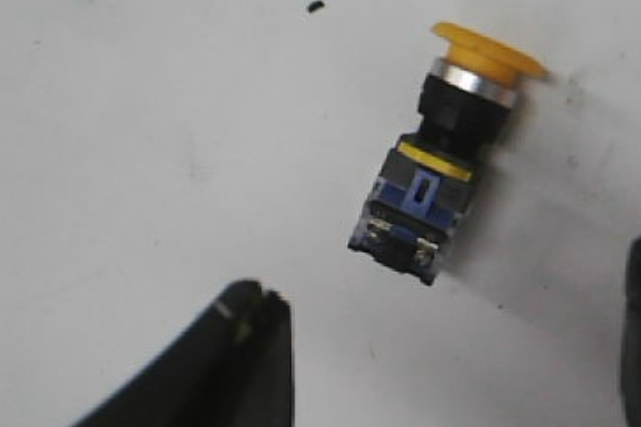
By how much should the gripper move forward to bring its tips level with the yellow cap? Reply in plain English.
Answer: The forward distance from the fingertips along the approach axis to the yellow cap is 15.1cm.
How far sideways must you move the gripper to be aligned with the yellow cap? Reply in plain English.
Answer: With respect to the gripper tips, the lateral displacement of the yellow cap is 0.9cm right.
